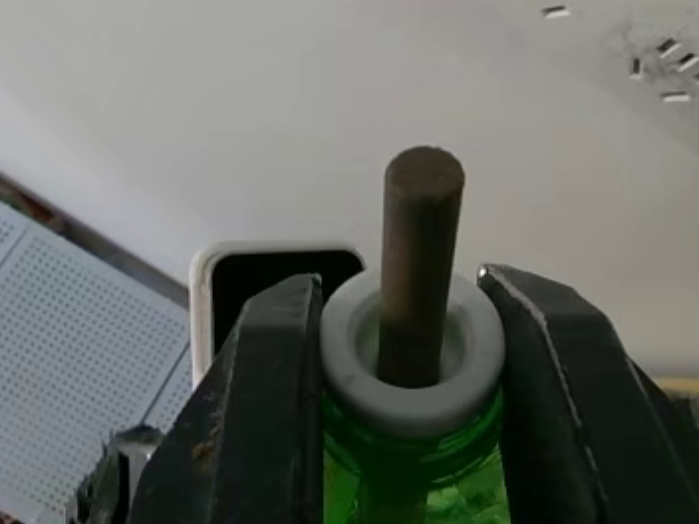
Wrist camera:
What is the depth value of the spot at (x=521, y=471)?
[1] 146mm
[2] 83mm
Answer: [2] 83mm
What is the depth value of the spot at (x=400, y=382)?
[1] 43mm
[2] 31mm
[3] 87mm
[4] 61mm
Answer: [3] 87mm
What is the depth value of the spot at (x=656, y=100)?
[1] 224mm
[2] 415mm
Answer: [1] 224mm
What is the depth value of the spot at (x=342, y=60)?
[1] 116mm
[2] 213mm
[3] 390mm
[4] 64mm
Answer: [3] 390mm
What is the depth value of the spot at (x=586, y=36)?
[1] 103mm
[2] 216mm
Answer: [2] 216mm
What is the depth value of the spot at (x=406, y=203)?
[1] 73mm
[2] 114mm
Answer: [1] 73mm
